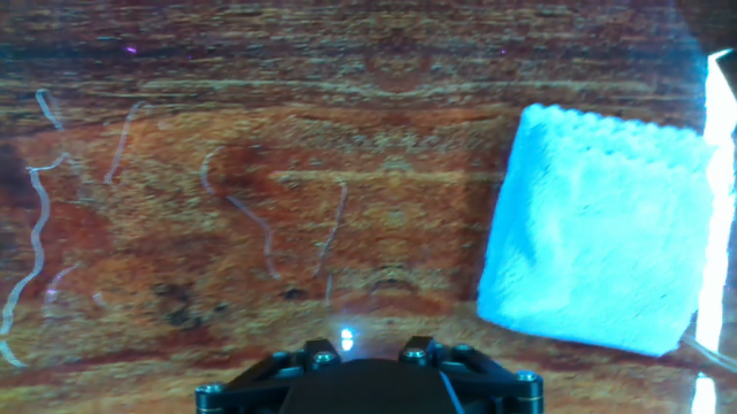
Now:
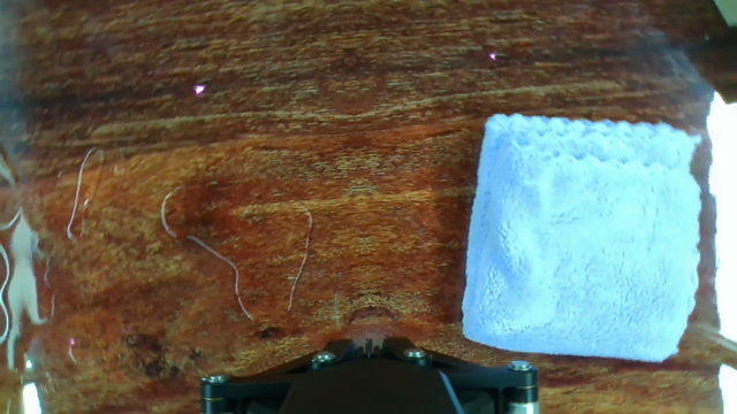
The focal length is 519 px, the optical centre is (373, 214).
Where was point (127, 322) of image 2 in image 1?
[157, 271]
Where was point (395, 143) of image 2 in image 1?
[433, 124]
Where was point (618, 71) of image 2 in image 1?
[651, 74]
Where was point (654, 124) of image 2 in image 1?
[680, 128]
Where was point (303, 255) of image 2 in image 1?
[334, 224]
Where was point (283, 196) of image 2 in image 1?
[321, 165]
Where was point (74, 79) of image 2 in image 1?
[128, 34]
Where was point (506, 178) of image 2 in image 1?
[538, 166]
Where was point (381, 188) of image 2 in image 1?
[415, 166]
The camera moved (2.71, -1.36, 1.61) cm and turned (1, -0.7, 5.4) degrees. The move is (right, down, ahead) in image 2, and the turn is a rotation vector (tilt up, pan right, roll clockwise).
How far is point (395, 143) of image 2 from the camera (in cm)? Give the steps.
Match in image 1: (433, 124)
Lens distortion: small
Without the rotation = (433, 124) rotated by (-1, 0.7, -5.4) degrees = (431, 128)
Parallax in x = 431 - 395 = 36 px
Pixels from centre = 431 - 373 = 58 px
Depth = (focal length * move right - pixels from centre * move ahead) / parallax = (519 * 2.71 - 58 * 1.61) / 36 = (1406.49 - 93.38) / 36 = 1313.11 / 36 = 36.5 cm
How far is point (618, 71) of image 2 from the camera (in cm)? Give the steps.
Match in image 1: (651, 74)
Lens distortion: small
Without the rotation = (651, 74) rotated by (-1, 0.7, -5.4) degrees = (644, 57)
Parallax in x = 644 - 618 = 26 px
Pixels from centre = 644 - 373 = 271 px
Depth = (focal length * move right - pixels from centre * move ahead) / parallax = (519 * 2.71 - 271 * 1.61) / 26 = (1406.49 - 436.31) / 26 = 970.18 / 26 = 37.3 cm
